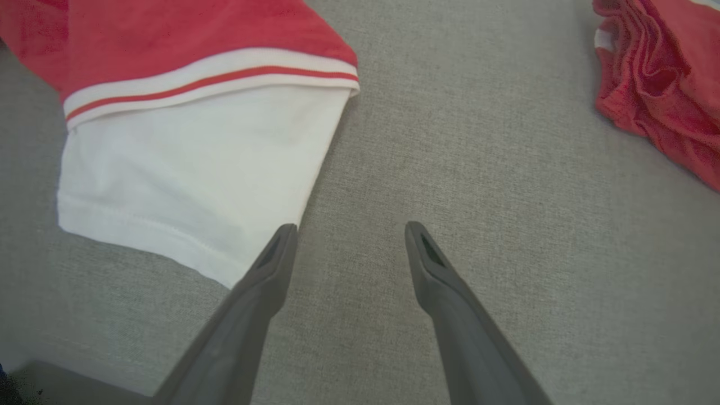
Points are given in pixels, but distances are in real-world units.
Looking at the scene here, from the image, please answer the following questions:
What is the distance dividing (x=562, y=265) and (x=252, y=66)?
0.191 metres

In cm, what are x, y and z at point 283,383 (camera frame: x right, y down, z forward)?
(-3.6, 7.3, 12.3)

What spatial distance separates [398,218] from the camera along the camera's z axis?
0.146 meters

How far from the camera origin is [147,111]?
13.4cm

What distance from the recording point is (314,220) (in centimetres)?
14.3

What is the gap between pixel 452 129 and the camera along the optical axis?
0.165 metres

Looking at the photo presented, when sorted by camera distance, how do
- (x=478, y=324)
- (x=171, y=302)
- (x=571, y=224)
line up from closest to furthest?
(x=478, y=324) < (x=171, y=302) < (x=571, y=224)

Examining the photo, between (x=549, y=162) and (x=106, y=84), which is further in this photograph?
(x=549, y=162)

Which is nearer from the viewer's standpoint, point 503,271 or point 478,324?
point 478,324

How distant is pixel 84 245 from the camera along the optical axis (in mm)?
130

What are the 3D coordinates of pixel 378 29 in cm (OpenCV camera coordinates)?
(1.2, -13.3, 18.7)

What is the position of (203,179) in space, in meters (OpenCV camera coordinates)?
(-0.078, -0.022, 0.135)

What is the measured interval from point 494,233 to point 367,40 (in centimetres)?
14.8

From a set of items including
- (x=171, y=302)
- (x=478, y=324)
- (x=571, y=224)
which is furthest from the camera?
(x=571, y=224)

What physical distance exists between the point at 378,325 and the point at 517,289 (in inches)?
2.95

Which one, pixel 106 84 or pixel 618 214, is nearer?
pixel 106 84

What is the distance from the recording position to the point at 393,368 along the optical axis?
4.97 inches

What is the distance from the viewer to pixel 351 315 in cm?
13.2

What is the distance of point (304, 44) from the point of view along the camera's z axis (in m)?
0.134

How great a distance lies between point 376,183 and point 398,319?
7.1 centimetres

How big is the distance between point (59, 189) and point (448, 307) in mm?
180

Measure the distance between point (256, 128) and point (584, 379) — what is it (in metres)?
0.208

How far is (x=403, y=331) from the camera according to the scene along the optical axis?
131 millimetres
